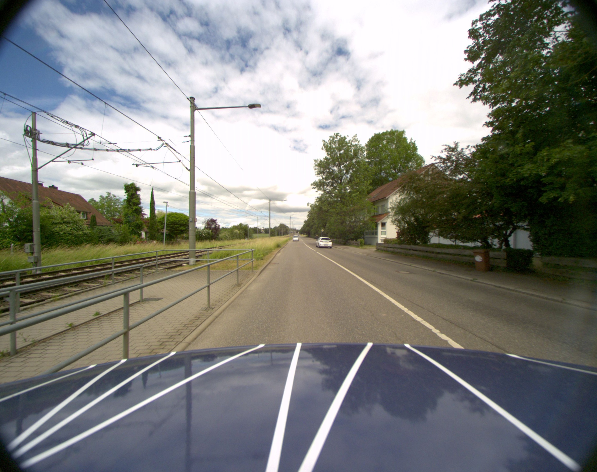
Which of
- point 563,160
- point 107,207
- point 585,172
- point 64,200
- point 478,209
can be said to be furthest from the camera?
point 107,207

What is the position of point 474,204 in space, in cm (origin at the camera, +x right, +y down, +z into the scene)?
(734, -141, 881)

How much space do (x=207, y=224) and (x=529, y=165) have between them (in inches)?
2166

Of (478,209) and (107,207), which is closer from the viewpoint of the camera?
(478,209)

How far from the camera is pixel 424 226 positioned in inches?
552

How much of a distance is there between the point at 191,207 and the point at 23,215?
16.3m

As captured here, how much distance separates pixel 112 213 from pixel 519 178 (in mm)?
58548

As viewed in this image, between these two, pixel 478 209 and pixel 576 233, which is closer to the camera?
pixel 576 233

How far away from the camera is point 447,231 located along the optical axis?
10903mm

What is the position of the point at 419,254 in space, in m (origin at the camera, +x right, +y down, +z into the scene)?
(8.00, 1.09, 14.02)

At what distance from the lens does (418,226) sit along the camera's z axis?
1439cm

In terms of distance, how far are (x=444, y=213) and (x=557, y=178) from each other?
16.0 feet

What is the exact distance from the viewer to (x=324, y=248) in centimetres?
2782

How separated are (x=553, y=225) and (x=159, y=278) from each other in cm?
1369

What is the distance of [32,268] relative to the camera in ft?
39.8

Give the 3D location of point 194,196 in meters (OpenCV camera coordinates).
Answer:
(-5.75, -2.28, 11.40)

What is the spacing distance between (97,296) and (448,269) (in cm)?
1356

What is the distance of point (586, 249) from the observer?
20.0ft

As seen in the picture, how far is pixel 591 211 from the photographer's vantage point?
569 cm

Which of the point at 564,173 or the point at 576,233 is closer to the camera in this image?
the point at 564,173

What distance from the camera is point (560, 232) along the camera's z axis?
650 cm

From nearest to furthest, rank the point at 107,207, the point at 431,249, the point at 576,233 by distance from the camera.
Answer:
the point at 576,233
the point at 431,249
the point at 107,207

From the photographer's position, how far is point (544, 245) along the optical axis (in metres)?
7.06
